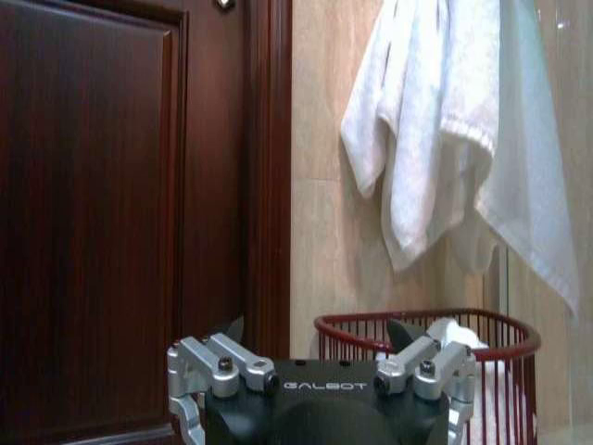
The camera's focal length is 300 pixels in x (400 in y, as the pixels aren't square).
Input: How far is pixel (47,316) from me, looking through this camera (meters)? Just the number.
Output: 0.523
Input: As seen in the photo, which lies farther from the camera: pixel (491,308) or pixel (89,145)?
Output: pixel (491,308)
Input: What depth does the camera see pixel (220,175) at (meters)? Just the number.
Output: 0.616
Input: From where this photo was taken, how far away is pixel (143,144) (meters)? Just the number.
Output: 0.576
